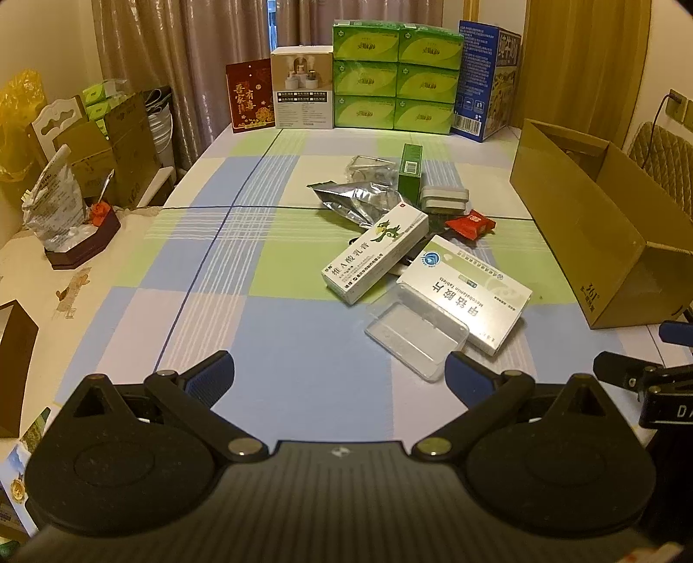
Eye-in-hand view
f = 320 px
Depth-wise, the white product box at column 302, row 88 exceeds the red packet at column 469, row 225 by 20.4 centimetres.
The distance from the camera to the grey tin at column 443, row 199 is 39.2 centimetres.
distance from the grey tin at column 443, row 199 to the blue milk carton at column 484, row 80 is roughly 38.3 centimetres
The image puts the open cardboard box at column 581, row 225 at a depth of 30.8 centimetres.
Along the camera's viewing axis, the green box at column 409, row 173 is 41.0 centimetres out.
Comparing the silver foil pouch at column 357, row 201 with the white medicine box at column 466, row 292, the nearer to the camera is the white medicine box.
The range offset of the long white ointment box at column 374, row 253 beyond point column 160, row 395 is 24.3 centimetres.
